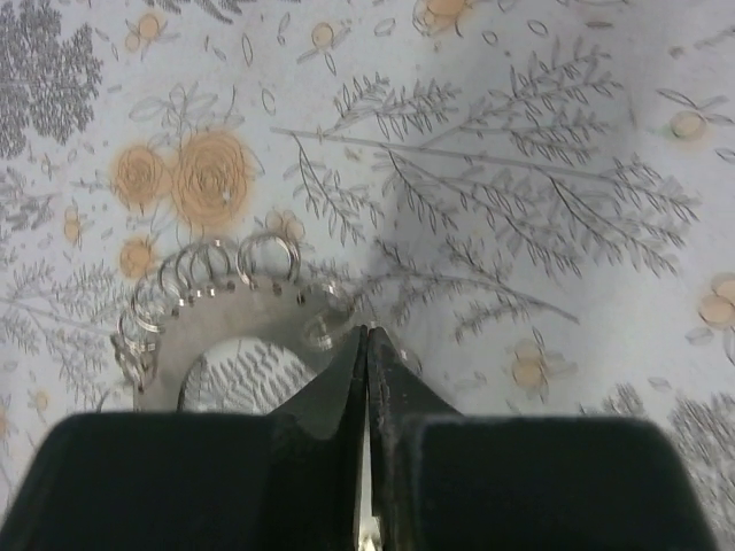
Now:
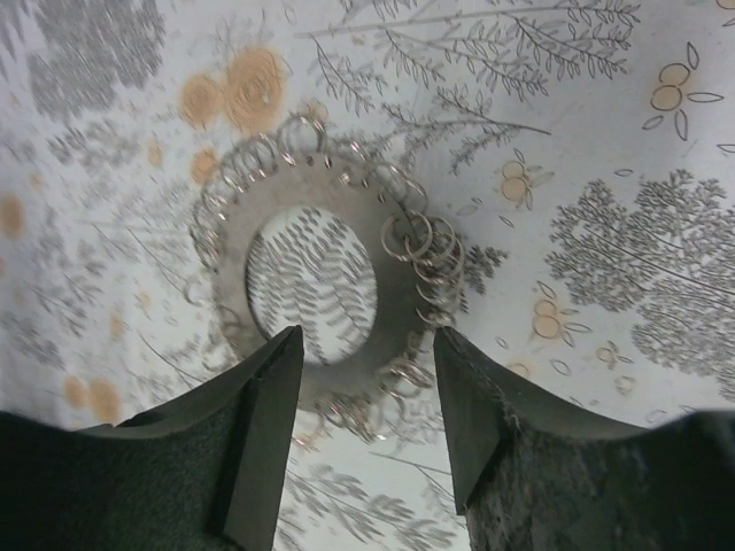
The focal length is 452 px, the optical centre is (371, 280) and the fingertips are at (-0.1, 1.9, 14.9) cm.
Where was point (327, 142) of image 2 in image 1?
[301, 268]
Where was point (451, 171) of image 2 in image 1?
[454, 337]
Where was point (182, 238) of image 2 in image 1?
[99, 336]
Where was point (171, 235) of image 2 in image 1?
[85, 330]
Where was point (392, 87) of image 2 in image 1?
[389, 221]
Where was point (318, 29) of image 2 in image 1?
[303, 129]
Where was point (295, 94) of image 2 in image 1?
[265, 200]
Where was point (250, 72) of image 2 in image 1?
[209, 159]
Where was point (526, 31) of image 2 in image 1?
[562, 196]
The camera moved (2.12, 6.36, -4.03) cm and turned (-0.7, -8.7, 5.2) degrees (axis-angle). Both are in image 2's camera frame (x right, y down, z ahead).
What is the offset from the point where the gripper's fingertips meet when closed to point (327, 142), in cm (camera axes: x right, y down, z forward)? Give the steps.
Same point in image 1: (301, 268)
Lens distortion: small
Corrected for the turn = (301, 268) rotated by (0.7, 8.7, -5.2) degrees = (369, 266)
Shift in y = 266 − 142 = 124 px
Pixels from centre = 266 − 280 = -14 px
Depth = (focal length × move down − pixels from centre × move ahead) / shift = (452 × 6.36 − (-14) × (-4.03)) / 124 = (2874.72 − 56.42) / 124 = 2818.3 / 124 = 22.7 cm
Right of the camera = (x − centre x) × depth / focal length = (327 − 371) × 22.7 / 452 = -2.2 cm
Down from the camera = (y − centre y) × depth / focal length = (142 − 280) × 22.7 / 452 = -6.9 cm
From the fingertips = (right, down, depth) − fingertips = (-2.2, -6.9, 22.7) − (-0.1, 1.9, 14.9) = (-2.1, -8.8, 7.8) cm
Between the fingers? no
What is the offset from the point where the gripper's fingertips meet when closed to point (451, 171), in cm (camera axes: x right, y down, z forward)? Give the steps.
Same point in image 1: (454, 337)
Lens distortion: small
Corrected for the turn = (454, 337) rotated by (0.7, 8.7, -5.2) degrees = (532, 322)
Shift in y = 322 − 171 = 151 px
Pixels from centre = 322 − 280 = 42 px
Depth = (focal length × move down − pixels from centre × move ahead) / shift = (452 × 6.36 − 42 × (-4.03)) / 151 = (2874.72 − (-169.26)) / 151 = 3043.98 / 151 = 20.2 cm
Right of the camera = (x − centre x) × depth / focal length = (451 − 371) × 20.2 / 452 = 3.6 cm
Down from the camera = (y − centre y) × depth / focal length = (171 − 280) × 20.2 / 452 = -4.9 cm
From the fingertips = (right, down, depth) − fingertips = (3.6, -4.9, 20.2) − (-0.1, 1.9, 14.9) = (3.7, -6.8, 5.3) cm
Between the fingers? no
